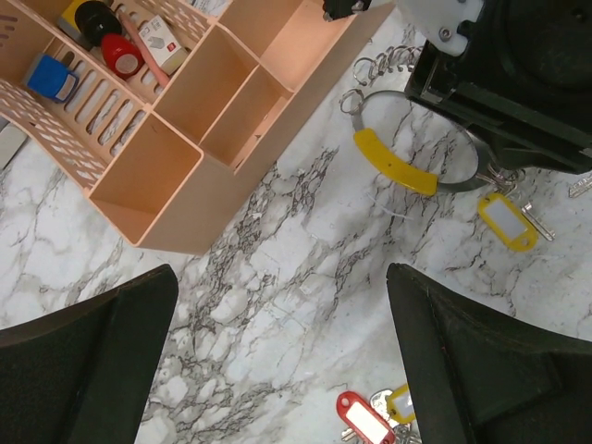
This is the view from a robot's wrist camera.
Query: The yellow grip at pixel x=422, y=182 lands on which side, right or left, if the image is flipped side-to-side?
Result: Left.
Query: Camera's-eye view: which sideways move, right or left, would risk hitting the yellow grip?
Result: Right.
